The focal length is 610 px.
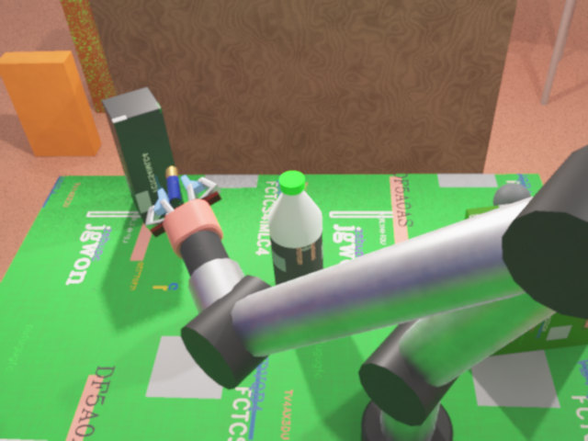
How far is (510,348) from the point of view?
2.463ft

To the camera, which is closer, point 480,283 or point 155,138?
point 480,283

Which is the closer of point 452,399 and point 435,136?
point 452,399

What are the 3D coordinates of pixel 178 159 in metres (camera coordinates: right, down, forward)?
(-0.284, -0.151, 1.498)

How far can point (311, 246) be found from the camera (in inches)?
29.74

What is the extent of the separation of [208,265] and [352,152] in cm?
89.6

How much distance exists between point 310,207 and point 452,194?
1.130 feet

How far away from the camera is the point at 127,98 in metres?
0.886

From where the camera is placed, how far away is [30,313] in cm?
85.1

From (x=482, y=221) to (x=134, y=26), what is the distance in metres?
1.062

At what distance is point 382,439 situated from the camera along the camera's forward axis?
2.132ft

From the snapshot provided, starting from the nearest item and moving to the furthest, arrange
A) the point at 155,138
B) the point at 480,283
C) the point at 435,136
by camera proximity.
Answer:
the point at 480,283, the point at 155,138, the point at 435,136

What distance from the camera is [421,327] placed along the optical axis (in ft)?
1.696

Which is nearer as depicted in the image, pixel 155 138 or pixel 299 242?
pixel 299 242

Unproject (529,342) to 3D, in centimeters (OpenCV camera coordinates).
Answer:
(28.9, 14.9, 74.6)

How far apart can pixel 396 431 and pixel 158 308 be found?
380mm

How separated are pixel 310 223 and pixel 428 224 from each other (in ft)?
0.905

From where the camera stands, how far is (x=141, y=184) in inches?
36.37

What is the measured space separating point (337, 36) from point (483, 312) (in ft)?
3.065

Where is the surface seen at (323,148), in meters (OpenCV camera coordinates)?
(0.071, -0.172, 1.448)

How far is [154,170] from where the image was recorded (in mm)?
920

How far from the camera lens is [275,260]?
0.786 meters

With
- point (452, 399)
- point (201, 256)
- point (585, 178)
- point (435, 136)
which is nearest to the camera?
point (585, 178)
